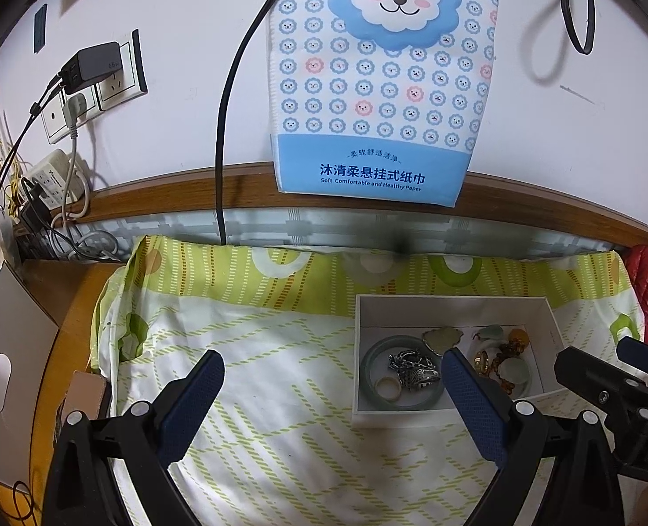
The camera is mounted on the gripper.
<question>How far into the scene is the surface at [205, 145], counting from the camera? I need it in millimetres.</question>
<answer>Maybe 262 mm.</answer>
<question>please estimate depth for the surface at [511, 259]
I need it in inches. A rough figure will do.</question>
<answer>11 in.</answer>
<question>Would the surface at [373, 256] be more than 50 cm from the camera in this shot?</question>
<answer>nope</answer>
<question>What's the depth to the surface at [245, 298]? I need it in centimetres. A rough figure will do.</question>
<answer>About 26 cm.</answer>
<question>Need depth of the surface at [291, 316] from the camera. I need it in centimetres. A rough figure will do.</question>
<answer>That's 25 cm.</answer>
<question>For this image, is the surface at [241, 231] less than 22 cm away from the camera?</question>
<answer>nope</answer>
